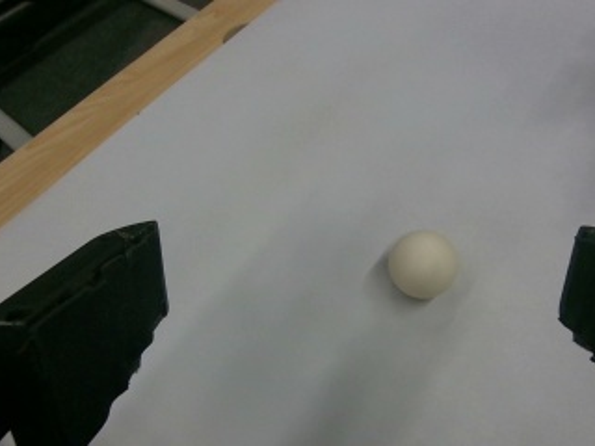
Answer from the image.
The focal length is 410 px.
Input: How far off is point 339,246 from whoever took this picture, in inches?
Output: 10.7
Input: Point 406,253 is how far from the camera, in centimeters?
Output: 22.4
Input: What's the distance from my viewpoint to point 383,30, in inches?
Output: 15.1
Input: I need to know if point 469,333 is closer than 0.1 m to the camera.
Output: no
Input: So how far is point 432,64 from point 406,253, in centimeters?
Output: 21.1
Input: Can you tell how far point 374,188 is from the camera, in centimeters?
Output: 29.1
